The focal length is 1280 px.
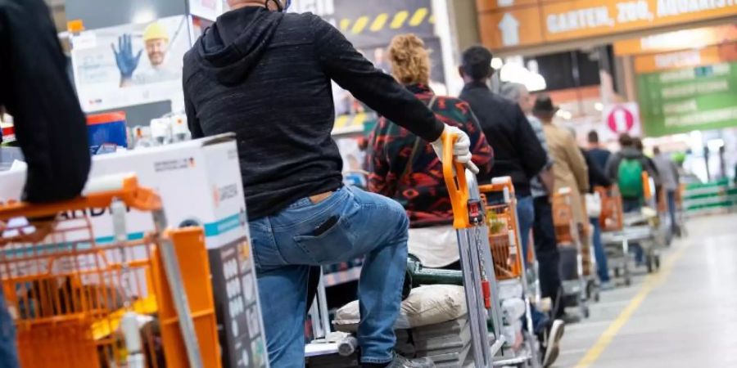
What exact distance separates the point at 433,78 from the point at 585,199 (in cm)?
273

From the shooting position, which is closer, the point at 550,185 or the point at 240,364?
the point at 240,364

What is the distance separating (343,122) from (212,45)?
22.6ft

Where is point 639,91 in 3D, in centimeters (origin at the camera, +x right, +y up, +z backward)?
(781, 268, -3700)

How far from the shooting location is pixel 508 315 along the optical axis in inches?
268

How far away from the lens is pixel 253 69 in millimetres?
4324

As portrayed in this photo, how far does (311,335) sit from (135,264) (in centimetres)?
356

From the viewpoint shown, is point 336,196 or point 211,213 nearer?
point 211,213

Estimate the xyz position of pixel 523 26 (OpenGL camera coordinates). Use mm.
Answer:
(1953, 1983, -16141)

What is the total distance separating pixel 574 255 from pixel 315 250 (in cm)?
835

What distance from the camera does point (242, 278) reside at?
137 inches

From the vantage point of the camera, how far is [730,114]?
3534 cm

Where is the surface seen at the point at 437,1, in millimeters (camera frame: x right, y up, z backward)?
(681, 1802, -12633)

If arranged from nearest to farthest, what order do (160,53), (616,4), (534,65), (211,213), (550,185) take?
(211,213) < (160,53) < (550,185) < (616,4) < (534,65)

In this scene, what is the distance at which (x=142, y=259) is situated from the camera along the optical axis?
3.27 metres

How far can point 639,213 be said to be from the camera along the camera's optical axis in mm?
17859

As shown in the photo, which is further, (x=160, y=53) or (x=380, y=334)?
(x=160, y=53)

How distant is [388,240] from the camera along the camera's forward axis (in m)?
4.68

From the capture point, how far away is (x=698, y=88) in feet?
117

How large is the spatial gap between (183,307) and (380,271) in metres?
1.82

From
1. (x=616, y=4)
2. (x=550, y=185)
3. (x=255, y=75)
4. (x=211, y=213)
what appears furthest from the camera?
(x=616, y=4)

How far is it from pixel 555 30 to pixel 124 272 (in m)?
13.5

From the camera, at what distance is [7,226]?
10.2 feet
